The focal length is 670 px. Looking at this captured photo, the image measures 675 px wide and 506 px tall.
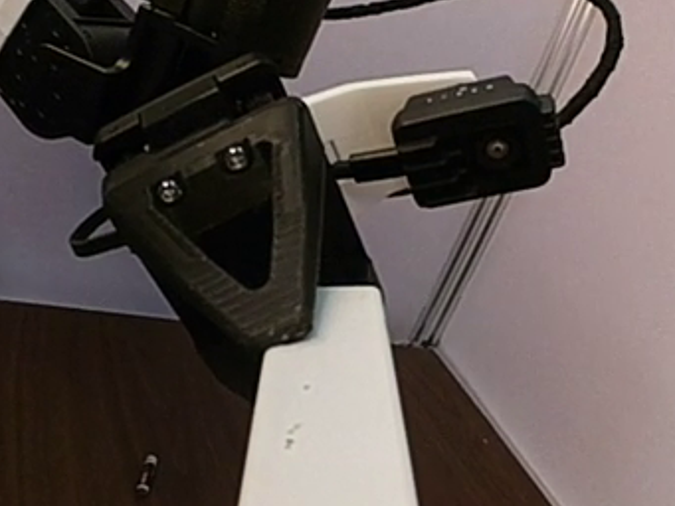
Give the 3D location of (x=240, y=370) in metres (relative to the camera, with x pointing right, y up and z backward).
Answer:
(-0.030, -0.037, -0.206)

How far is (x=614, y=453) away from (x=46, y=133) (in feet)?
2.197

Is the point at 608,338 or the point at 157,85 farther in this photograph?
the point at 608,338

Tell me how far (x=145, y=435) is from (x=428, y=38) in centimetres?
56.1

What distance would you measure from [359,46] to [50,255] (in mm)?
430

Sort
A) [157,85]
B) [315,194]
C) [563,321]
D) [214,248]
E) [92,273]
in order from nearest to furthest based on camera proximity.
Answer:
1. [315,194]
2. [214,248]
3. [157,85]
4. [92,273]
5. [563,321]

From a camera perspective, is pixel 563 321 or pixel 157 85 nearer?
pixel 157 85

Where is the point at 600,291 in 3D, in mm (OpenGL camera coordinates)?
(316, -41, -765)

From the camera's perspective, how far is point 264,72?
206 mm

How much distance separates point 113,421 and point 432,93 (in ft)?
1.562

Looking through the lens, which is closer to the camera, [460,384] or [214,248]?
[214,248]

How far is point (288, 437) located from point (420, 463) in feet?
2.064

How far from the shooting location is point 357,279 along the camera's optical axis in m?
0.224

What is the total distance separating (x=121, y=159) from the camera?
20.1 centimetres

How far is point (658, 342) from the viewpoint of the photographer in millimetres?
679

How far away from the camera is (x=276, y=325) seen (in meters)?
0.146

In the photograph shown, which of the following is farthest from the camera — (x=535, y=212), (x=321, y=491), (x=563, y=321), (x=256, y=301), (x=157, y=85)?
(x=535, y=212)

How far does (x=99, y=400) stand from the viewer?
60.1 cm

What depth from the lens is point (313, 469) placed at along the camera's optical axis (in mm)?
105

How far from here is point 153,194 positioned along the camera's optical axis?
0.604ft

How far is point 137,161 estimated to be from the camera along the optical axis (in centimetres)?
19.7

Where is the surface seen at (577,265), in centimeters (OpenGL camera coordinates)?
(29.9, -1.2, -80.6)

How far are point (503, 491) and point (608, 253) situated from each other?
0.306m
